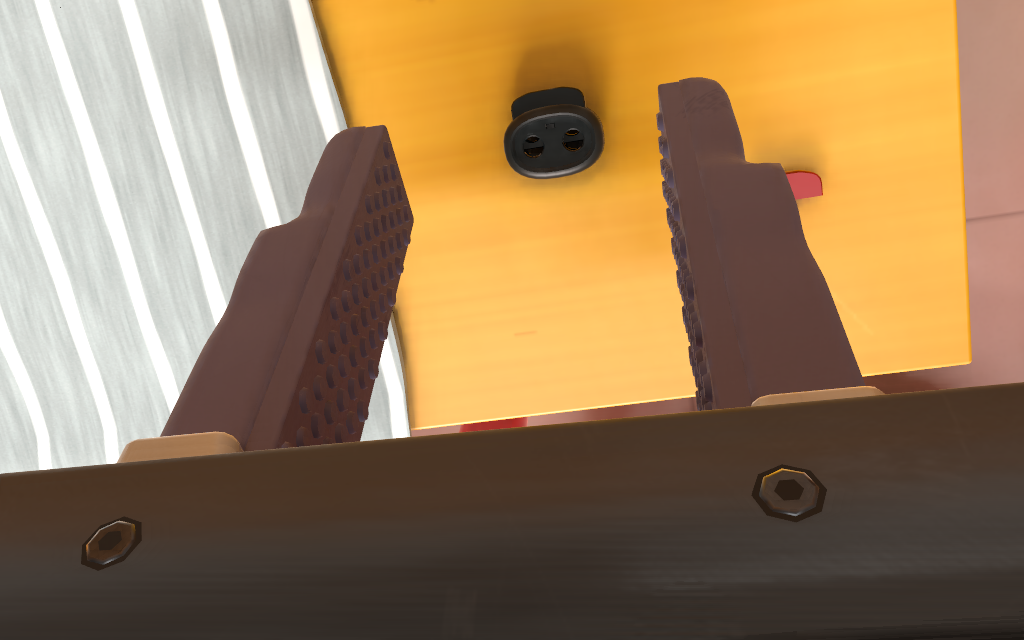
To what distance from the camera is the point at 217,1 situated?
203mm

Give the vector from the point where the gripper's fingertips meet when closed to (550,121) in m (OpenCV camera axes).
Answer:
(0.006, -0.017, 0.047)

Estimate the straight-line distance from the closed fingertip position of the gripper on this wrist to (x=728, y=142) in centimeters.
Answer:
3.9

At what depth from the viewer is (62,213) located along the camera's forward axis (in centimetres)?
22.2

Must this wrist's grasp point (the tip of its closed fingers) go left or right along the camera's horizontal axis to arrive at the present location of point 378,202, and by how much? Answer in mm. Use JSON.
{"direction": "left", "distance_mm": 24}

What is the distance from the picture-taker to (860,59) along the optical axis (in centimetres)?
19.2

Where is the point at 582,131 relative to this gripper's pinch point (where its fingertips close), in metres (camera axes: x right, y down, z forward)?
(0.013, -0.014, 0.047)

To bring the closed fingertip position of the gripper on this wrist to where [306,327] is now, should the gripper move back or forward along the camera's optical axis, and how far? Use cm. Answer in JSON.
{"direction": "back", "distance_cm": 4.4}

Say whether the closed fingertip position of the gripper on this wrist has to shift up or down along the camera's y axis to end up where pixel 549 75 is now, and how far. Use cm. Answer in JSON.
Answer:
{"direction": "up", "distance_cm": 2.8}

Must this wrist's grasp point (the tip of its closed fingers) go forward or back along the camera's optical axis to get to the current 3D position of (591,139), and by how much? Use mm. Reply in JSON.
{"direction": "forward", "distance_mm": 47}

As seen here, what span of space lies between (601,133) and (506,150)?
22 millimetres

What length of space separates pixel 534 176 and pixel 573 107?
0.018 m

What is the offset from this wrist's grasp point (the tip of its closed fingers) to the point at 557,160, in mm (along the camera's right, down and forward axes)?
(8, -8, 49)

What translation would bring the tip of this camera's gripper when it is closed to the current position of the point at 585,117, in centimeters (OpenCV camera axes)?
(1.4, -1.7, 4.5)

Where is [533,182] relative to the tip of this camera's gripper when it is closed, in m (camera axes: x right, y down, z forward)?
(0.002, -0.005, 0.058)

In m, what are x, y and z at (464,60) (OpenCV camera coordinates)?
(-0.011, -0.060, 0.202)

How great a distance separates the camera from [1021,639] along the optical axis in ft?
0.166

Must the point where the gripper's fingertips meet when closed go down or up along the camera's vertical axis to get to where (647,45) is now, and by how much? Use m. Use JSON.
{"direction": "up", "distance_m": 0.034}

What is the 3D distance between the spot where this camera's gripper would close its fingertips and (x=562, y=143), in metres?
0.050

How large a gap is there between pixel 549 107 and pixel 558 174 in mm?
15
